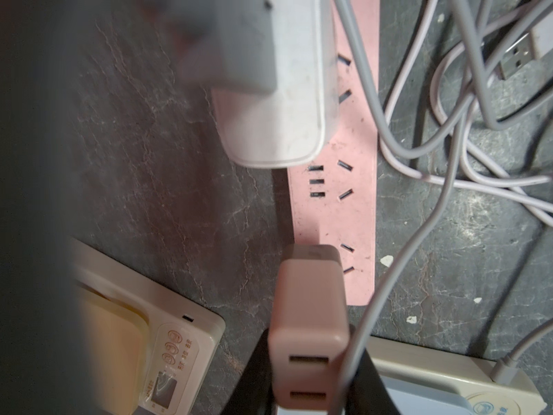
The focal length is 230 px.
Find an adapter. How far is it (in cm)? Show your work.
Position in the image: (308, 298)
Opposite edges: (270, 325), (349, 328)
Apparent size = sqrt((349 - 270)^2 + (328 - 325)^2) = 79 px
Actual size ≈ 2.5 cm
Depth = focal length * actual size / apparent size = 230 * 2.5 / 79 = 7.3 cm
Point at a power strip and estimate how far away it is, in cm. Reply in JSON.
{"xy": [358, 215], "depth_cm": 11.9}
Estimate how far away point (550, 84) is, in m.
0.111
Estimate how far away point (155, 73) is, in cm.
14.1
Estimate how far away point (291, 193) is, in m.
0.122
